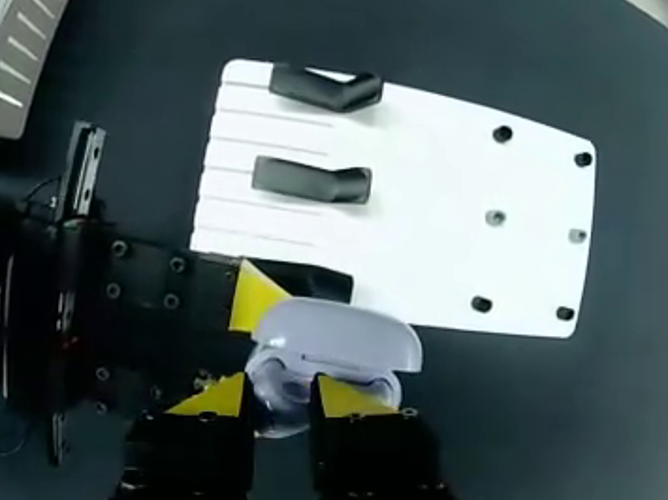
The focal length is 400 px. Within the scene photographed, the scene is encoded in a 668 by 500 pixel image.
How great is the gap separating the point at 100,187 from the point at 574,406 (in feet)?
1.423

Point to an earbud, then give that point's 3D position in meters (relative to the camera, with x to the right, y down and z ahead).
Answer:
[281, 403], at (-0.014, 0.045, 0.108)

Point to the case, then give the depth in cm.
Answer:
(335, 344), 10.1 cm

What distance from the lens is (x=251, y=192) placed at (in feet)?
0.819

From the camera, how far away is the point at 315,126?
0.824 ft

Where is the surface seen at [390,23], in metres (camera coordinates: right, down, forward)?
(0.047, -0.168, 0.261)

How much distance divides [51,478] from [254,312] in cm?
33.0

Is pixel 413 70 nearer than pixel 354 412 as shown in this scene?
No

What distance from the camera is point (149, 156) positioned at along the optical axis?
0.250m

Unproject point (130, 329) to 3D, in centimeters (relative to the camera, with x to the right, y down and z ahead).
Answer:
(-6.6, 2.7, 11.6)

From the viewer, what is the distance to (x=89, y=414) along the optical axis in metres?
0.252

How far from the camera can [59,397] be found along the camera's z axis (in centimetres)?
10.6

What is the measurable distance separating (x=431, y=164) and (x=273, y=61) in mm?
131

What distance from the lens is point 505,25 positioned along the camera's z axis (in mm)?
270

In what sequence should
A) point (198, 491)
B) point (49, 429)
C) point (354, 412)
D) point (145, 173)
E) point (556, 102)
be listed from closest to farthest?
point (198, 491)
point (354, 412)
point (49, 429)
point (145, 173)
point (556, 102)

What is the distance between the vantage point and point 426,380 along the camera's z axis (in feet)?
0.905

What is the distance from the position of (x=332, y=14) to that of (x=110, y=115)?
182 millimetres

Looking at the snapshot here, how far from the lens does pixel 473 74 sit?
0.268 meters

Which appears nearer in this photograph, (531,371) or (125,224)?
(125,224)
